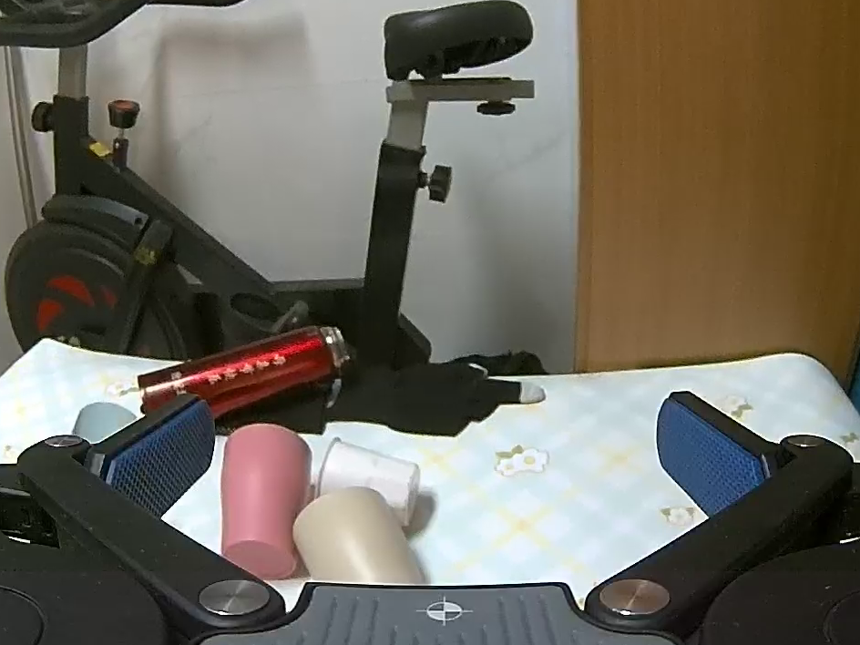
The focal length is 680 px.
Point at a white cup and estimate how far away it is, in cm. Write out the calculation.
Pixel: (373, 479)
Opposite edges: (315, 464), (416, 498)
Size in pixels = √((416 − 315)² + (498 − 464)²) = 107 px
Actual size ≈ 7.6 cm
Distance = focal length × actual size ÷ size in pixels = 680 × 7.6 ÷ 107 = 48.3 cm
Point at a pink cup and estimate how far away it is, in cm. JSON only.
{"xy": [261, 500], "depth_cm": 43.2}
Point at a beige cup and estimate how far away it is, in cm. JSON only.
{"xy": [354, 537], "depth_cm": 39.4}
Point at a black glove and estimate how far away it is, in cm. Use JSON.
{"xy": [468, 395], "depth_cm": 62.1}
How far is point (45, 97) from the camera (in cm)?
128.2
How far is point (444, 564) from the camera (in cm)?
44.0
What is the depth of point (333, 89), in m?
1.22
